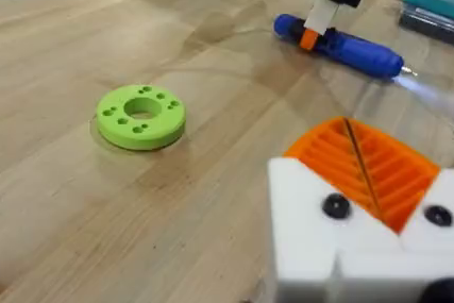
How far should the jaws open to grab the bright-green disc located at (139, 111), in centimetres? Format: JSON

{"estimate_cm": 8.5}

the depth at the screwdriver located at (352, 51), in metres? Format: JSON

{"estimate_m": 0.580}

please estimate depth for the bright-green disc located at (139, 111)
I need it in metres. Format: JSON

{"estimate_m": 0.421}

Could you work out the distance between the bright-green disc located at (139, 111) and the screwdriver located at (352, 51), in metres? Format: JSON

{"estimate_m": 0.329}

